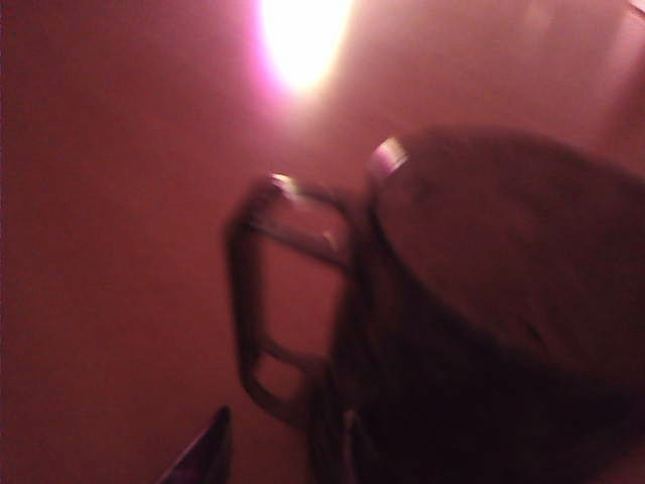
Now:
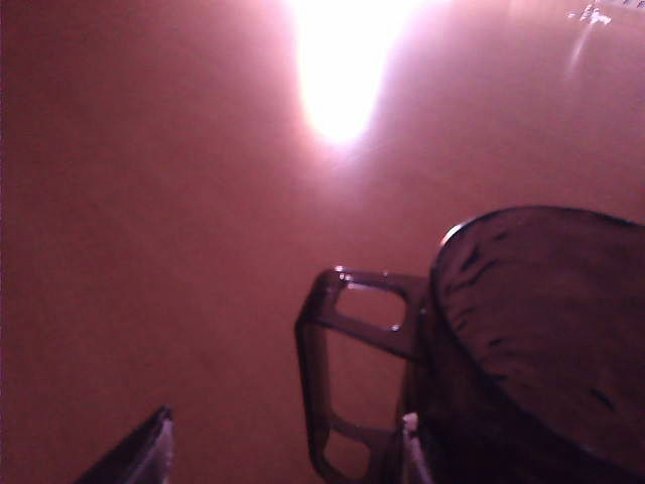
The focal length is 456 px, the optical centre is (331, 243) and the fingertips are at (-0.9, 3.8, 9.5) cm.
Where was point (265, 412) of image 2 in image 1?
[206, 340]
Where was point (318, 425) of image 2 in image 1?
[250, 345]
